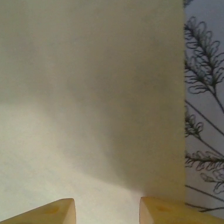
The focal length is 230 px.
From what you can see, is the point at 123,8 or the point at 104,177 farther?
the point at 104,177

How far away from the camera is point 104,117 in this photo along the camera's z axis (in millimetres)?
91

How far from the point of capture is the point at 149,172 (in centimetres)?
8.7

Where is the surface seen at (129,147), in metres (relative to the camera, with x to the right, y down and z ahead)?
(0.007, 0.014, 0.089)

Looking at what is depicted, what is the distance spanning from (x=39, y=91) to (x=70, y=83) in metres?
0.020

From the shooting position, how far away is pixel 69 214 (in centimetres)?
7.8

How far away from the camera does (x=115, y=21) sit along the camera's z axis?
3.03 inches

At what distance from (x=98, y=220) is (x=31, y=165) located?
0.048 m

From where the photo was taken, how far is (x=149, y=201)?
0.083 metres

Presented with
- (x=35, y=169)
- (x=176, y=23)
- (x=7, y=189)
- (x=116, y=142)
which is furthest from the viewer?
(x=7, y=189)

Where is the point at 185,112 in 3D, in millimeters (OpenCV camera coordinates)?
(23, 0, 74)

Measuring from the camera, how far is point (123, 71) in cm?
8.1

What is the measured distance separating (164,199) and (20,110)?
82 mm

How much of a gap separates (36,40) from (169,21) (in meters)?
0.057

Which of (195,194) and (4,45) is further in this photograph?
(4,45)

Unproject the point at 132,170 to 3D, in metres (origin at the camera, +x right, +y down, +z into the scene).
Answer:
(0.008, 0.023, 0.091)

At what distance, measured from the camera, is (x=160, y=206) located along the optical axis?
0.261 ft

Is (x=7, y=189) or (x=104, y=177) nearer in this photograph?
(x=104, y=177)

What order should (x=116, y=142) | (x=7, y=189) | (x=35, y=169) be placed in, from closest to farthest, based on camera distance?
(x=116, y=142) < (x=35, y=169) < (x=7, y=189)

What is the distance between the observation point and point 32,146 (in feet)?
0.397

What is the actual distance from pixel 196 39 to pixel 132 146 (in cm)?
4.3

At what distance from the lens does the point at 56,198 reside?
4.86 inches
